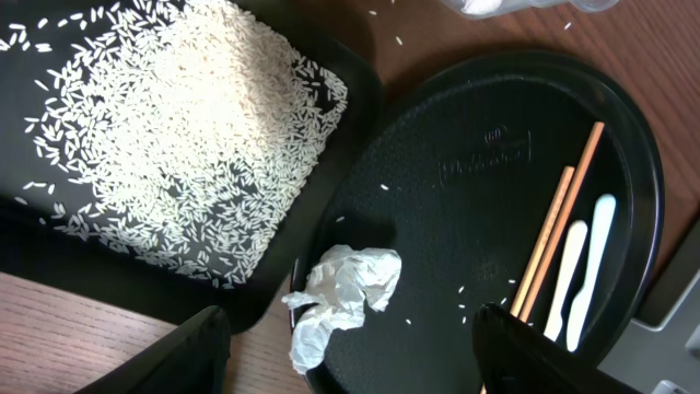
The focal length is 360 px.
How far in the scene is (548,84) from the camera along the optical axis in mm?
283

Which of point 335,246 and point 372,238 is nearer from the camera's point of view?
point 335,246

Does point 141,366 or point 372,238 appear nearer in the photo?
point 141,366

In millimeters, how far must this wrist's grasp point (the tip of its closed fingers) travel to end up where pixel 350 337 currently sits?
212

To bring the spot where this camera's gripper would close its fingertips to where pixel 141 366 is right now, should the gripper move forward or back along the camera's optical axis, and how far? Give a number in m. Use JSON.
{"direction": "back", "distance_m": 0.032}

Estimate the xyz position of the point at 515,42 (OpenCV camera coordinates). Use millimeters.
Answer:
(126, -120, 271)

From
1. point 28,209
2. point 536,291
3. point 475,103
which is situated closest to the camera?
point 28,209

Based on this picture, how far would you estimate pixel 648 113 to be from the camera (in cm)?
33.0

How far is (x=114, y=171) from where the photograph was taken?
0.211 meters

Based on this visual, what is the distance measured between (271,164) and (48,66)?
129 millimetres

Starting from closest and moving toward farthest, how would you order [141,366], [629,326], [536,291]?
1. [141,366]
2. [536,291]
3. [629,326]

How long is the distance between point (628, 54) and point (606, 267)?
205mm

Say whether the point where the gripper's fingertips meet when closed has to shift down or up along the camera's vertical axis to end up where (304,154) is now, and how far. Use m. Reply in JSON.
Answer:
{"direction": "up", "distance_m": 0.063}

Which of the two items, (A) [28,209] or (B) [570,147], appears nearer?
(A) [28,209]

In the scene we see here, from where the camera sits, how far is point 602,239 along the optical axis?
34.1cm

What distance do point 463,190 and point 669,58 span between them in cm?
23.6

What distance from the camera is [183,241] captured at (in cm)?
23.3

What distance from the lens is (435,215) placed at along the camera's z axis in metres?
0.284

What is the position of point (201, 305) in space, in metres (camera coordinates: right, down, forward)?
(-0.098, 0.070, 0.231)

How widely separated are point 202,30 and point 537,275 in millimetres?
335

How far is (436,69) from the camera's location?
0.841 feet

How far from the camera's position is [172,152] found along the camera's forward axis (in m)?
0.217

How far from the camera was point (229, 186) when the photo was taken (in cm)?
23.2

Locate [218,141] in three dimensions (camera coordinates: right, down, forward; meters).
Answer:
(-0.084, -0.036, 0.223)

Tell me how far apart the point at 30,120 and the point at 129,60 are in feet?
0.204

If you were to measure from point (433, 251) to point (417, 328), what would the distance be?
0.073 metres

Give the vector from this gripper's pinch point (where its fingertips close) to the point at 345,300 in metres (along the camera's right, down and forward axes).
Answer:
(-0.003, 0.032, 0.136)
